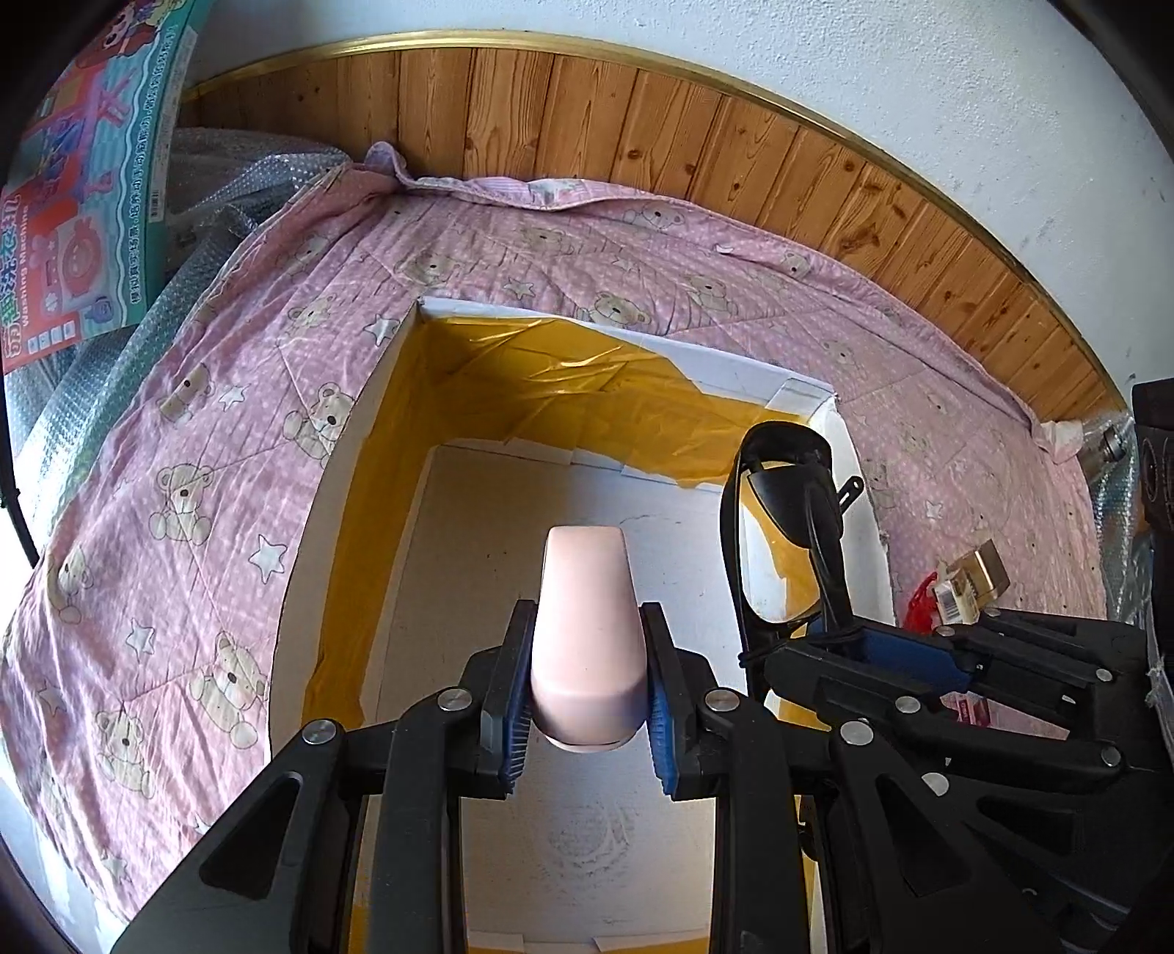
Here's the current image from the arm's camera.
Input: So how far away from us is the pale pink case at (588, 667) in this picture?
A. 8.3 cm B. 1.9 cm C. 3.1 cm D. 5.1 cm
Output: A.
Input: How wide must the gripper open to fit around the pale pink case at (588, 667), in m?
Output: 0.023 m.
